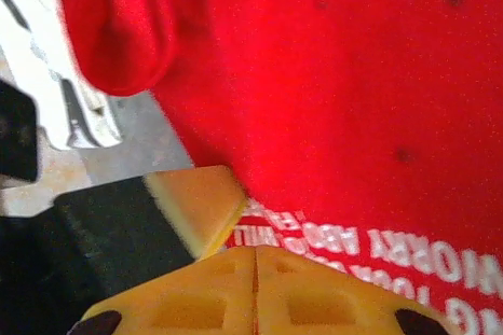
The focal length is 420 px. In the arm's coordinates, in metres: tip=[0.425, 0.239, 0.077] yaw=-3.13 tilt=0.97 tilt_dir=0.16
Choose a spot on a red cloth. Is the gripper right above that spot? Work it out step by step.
Red cloth: pixel (403, 161)
Where the gripper would land: (370, 196)
Error right in the picture ≈ 0.006 m
Error up in the picture ≈ 0.016 m
Picture right, in the arm's axes = (cos(yaw), sin(yaw)) = (cos(-3.13), sin(-3.13)) = (-1.000, -0.012)
Picture up, in the arm's axes = (-sin(yaw), cos(yaw)) = (0.012, -1.000)
Move = error right × picture right + error up × picture up = 0.006 × (-1.000, -0.012) + 0.016 × (0.012, -1.000) = (-0.006, -0.016) m
Goal = tip + move = (0.425, 0.239) + (-0.006, -0.016) = (0.419, 0.223) m
Distance to move = √((-0.006)² + (-0.016)²) = 0.017 m
Lined up (within 0.02 m)? 0.017 < 0.02, so yes
